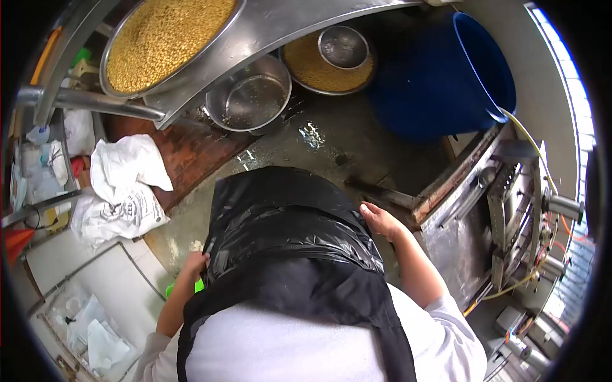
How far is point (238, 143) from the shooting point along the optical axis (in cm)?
118.7

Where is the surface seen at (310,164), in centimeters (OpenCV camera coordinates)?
(6.1, -21.0, 133.5)

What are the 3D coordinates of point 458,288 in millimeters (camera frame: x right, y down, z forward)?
(808, 483, 683)

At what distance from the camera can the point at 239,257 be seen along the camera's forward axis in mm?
320

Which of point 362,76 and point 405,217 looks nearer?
point 405,217

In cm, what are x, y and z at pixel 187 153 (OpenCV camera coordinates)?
(-75.4, -27.2, 111.5)

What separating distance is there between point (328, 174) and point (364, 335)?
123.4 centimetres

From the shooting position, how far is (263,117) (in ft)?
3.618

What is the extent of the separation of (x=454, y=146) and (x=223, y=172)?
5.913 ft

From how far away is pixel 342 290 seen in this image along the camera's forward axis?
0.639ft

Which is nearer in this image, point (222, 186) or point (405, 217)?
point (405, 217)

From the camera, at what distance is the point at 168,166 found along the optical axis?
3.711 feet

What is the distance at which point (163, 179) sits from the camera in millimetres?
1108

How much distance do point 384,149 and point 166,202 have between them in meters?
1.642

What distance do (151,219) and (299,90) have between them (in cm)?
141.7

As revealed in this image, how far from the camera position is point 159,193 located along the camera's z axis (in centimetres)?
114.2

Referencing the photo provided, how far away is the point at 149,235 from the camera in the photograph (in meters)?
1.348

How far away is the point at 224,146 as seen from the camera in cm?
115.7

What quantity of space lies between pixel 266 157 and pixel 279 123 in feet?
0.830

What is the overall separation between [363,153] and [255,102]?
81.7cm
